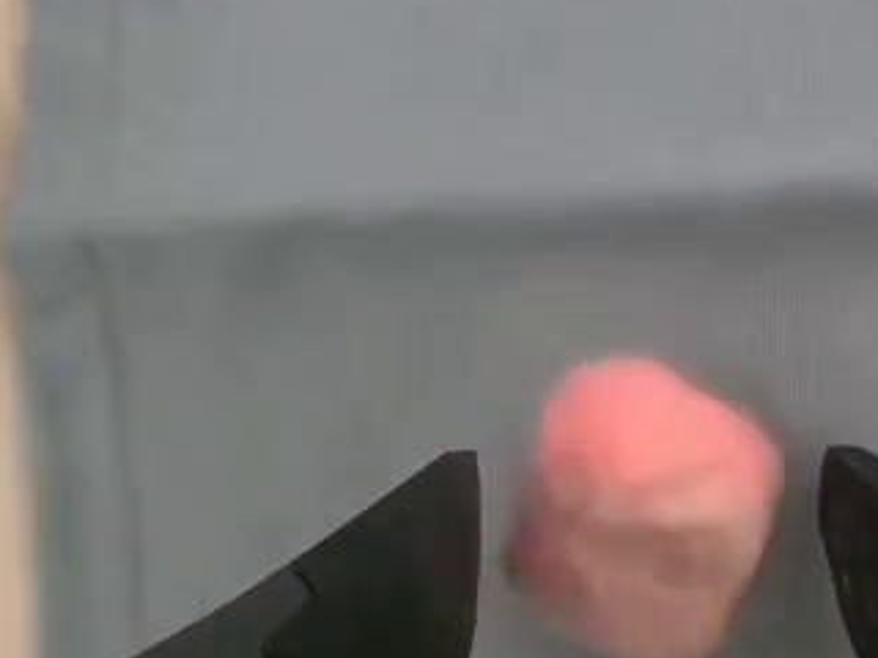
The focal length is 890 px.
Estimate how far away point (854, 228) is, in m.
0.12
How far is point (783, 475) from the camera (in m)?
0.11
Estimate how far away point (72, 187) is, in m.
0.12
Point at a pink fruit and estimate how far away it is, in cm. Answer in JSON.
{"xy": [646, 511], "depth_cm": 10.4}
